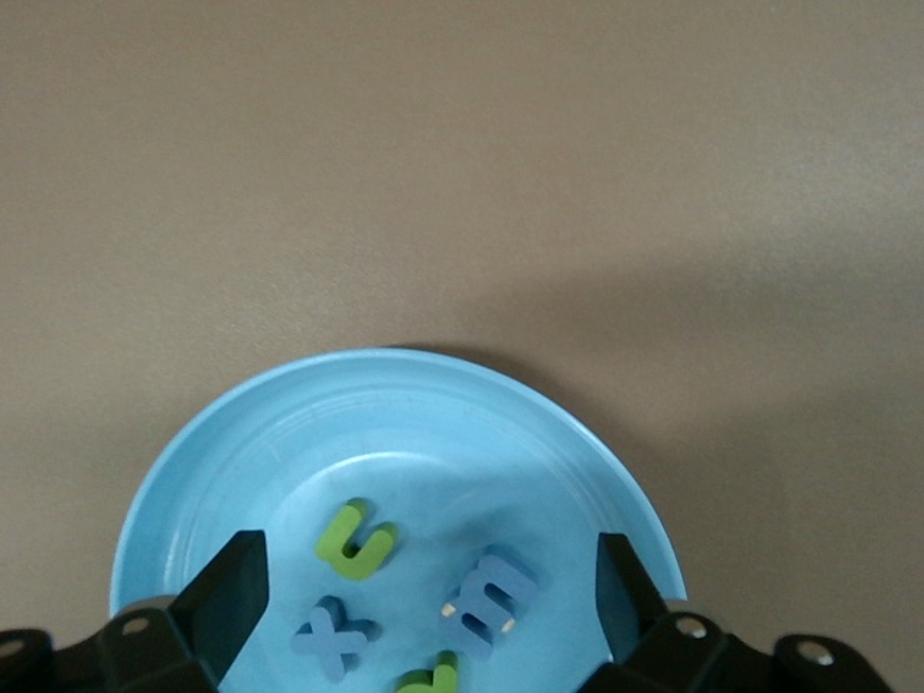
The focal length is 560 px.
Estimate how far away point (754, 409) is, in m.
0.20
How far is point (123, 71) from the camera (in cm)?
21.1
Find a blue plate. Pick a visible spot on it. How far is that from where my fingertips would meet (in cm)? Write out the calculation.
Where the fingertips would meet: at (431, 564), depth: about 16.4 cm
Blue plate: at (459, 455), depth: about 20.2 cm
Forward = object depth - fingertip depth = 20.2 - 16.4 = 3.8 cm
Right of the fingertips: about 0.8 cm
Down from the fingertips: about -2.5 cm
Distance = sqrt(forward^2 + right^2 + down^2) = sqrt(3.8^2 + 0.8^2 + (-2.5)^2) = 4.6 cm
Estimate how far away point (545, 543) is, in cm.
20.1
